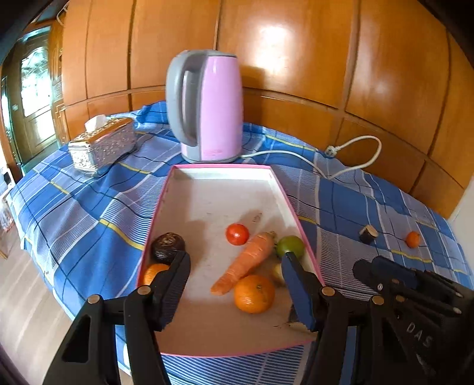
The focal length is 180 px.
Q1. If the arm picks up objects in order from the left of the image to the right, which does it grab first, the pink kettle or the green fruit at column 288, row 243?
A1. the pink kettle

Q2. In the camera image, which way does the gripper travel when it goes straight from the green fruit at column 288, row 243 over to the pink kettle: left or right?
A2. left

Q3. If detections are sorted by top-left-origin y in descending order, which comes first, the green fruit at column 288, row 243 or the pink kettle?
A3. the green fruit

Q4. After a quarter turn clockwise of the image, which of the pink kettle or the tomato at column 237, row 234 lies closer to the left edge?
A4. the tomato

